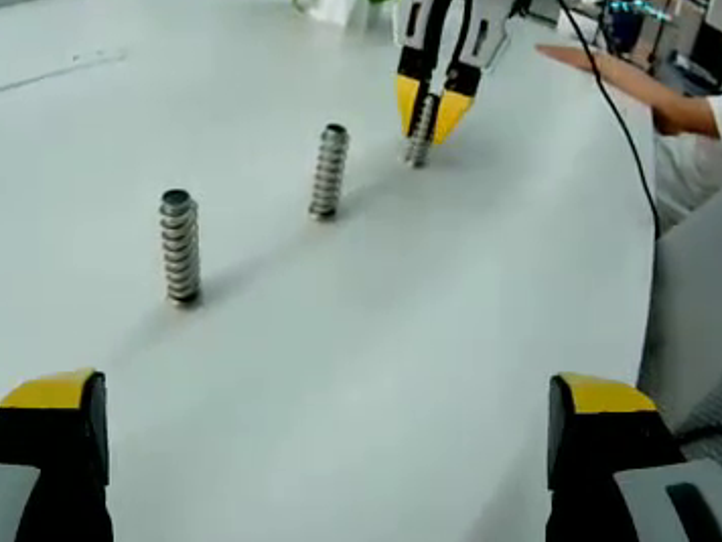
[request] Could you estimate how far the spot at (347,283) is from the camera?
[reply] approximately 0.222 metres
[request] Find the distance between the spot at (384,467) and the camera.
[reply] approximately 0.154 metres
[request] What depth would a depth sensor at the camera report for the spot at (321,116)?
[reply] approximately 0.361 metres
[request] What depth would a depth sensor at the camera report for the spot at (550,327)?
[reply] approximately 0.225 metres
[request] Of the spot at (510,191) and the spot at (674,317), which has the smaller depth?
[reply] the spot at (674,317)
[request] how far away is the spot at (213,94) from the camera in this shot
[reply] approximately 0.358 metres
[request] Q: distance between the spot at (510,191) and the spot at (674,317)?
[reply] approximately 0.168 metres
